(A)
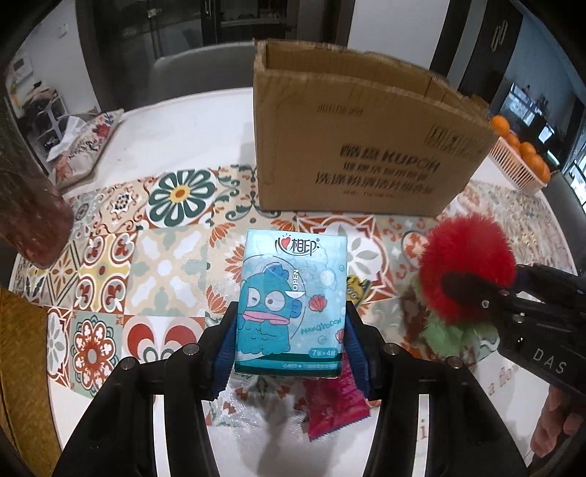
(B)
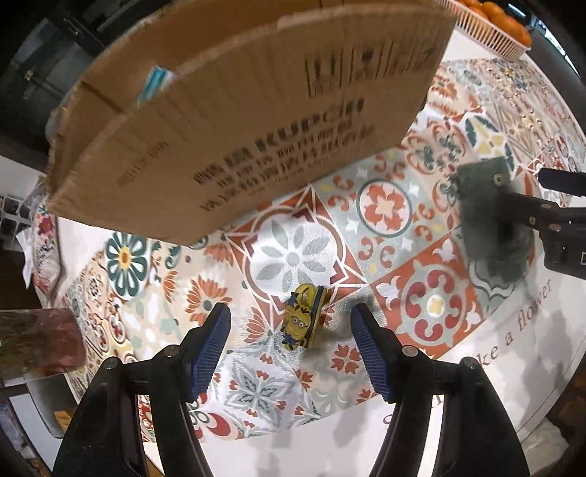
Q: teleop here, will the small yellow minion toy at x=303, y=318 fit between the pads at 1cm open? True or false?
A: false
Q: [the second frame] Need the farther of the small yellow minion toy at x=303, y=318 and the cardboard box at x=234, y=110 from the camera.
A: the small yellow minion toy
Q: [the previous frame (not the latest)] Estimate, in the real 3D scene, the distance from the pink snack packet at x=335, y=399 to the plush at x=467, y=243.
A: 13.9cm
